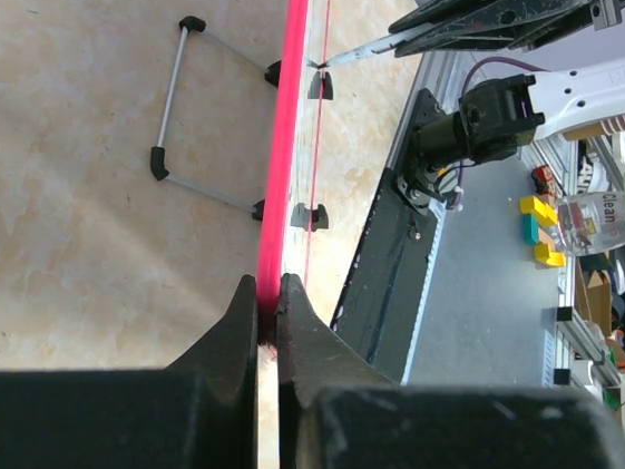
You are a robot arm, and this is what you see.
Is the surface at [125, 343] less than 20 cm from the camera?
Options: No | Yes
No
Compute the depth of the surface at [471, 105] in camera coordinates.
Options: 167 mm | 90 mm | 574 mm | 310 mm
574 mm
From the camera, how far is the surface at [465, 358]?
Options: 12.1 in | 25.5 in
25.5 in
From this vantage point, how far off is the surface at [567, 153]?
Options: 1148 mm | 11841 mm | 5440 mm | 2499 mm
1148 mm
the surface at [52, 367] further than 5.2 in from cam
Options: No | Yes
Yes
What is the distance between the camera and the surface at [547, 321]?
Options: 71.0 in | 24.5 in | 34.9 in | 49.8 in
34.9 in
